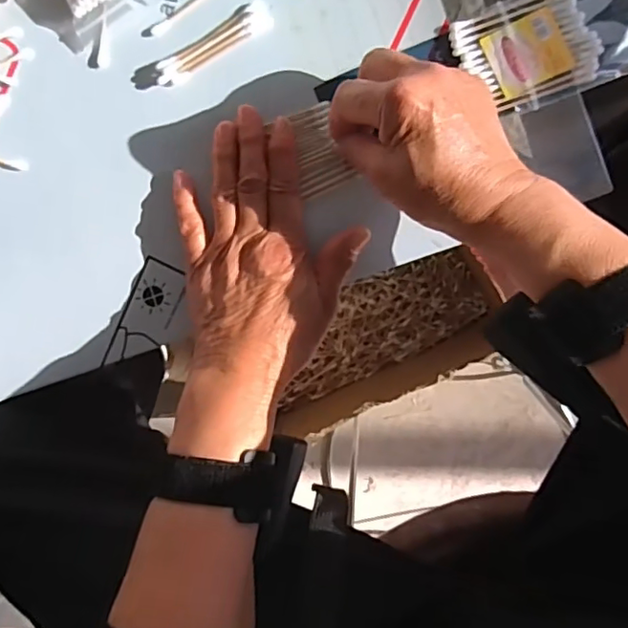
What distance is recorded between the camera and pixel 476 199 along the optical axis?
276mm

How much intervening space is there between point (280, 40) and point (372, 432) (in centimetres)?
62.6

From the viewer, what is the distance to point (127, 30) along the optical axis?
1.132 feet

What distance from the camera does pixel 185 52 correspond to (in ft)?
1.12

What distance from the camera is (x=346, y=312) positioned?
31.38 inches

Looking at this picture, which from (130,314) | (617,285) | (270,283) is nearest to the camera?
(617,285)

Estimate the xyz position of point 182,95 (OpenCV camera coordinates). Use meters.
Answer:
(-0.086, -0.144, 0.352)

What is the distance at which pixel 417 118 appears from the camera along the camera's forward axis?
26.8 centimetres

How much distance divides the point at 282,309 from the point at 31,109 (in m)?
0.22

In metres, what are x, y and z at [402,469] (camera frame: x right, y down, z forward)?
(0.125, 0.213, 0.848)

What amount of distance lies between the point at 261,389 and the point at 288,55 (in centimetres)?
20.6

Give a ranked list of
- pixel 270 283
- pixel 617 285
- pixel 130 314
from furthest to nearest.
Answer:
pixel 130 314 → pixel 270 283 → pixel 617 285

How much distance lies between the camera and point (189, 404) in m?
0.32

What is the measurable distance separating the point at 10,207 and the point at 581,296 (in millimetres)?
355

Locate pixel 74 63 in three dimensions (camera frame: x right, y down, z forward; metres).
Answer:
(-0.159, -0.167, 0.352)

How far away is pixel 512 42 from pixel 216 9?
0.606 ft

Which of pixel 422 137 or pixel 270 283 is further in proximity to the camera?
pixel 270 283

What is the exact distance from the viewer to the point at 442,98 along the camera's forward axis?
10.70 inches

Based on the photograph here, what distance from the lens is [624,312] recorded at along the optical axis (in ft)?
0.81

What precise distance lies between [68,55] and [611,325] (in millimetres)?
353

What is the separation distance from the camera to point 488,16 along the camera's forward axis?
0.33 meters
